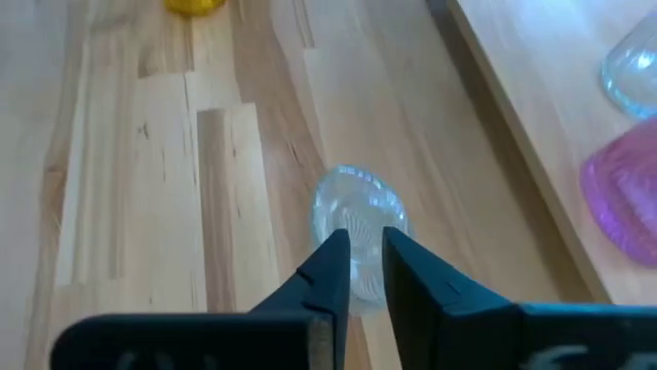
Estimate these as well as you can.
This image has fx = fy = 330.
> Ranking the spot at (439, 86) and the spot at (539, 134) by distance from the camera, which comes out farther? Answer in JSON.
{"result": "spot at (439, 86)"}
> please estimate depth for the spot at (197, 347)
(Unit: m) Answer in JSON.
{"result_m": 0.036}
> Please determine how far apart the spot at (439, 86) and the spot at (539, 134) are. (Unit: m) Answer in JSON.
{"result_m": 0.092}
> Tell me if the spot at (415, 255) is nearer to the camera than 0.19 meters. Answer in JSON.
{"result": true}
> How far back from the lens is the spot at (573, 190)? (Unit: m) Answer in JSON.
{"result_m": 0.187}
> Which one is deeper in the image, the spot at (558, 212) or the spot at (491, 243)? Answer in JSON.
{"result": "spot at (491, 243)"}
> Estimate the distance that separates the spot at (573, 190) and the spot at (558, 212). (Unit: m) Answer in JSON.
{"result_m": 0.015}
